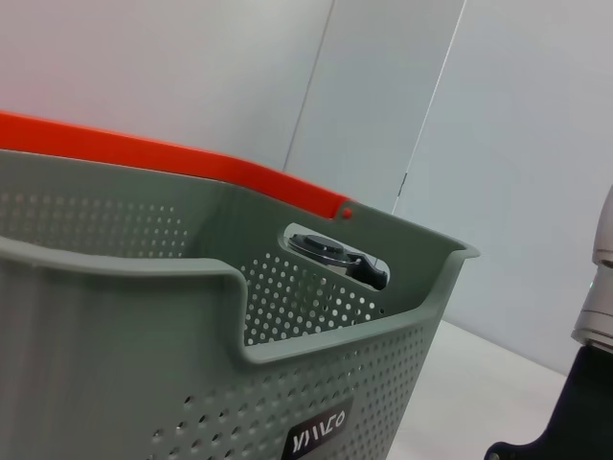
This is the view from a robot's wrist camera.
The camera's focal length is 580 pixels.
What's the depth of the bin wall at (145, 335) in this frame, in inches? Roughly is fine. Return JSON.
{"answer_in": 7}
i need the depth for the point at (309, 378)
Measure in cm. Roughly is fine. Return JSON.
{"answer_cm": 26}
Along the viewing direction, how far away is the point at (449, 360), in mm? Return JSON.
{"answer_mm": 782}
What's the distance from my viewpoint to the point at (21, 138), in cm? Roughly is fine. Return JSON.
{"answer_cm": 38}
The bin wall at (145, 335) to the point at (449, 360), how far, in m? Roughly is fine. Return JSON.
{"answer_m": 0.67}
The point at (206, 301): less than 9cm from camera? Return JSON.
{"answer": false}
